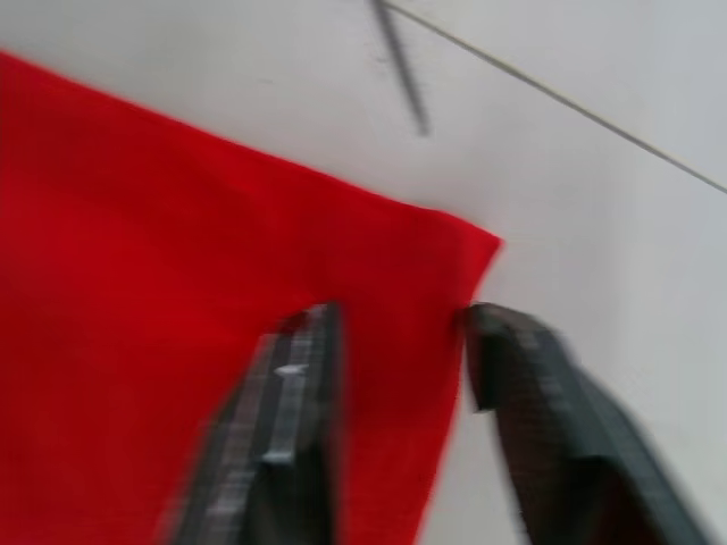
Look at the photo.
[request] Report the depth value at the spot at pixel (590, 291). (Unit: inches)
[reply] The camera is separated from the spot at pixel (590, 291) by 5 in.
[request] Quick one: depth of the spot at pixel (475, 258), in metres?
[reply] The spot at pixel (475, 258) sits 0.10 m from the camera.
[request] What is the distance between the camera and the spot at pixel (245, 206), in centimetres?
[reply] Relative to the camera, the spot at pixel (245, 206) sits at a depth of 9 cm.
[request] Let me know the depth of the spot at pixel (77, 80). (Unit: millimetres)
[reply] Along the camera's viewing axis, the spot at pixel (77, 80) is 88 mm out.
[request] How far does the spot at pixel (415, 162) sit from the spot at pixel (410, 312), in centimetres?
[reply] The direct distance between the spot at pixel (410, 312) and the spot at pixel (415, 162) works out to 4 cm.
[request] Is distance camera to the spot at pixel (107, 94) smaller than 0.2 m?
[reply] Yes.
